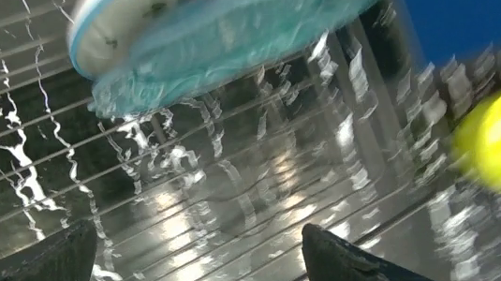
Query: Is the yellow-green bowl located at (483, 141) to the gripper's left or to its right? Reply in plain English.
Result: Relative to my fingers, the yellow-green bowl located at (483, 141) is on my right.
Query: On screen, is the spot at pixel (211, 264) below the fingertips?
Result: Yes.
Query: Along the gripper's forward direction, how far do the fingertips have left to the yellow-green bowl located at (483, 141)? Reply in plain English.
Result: In the gripper's forward direction, the gap from the tips to the yellow-green bowl located at (483, 141) measures 20.8 cm.
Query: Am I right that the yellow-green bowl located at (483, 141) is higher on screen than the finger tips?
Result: Yes.
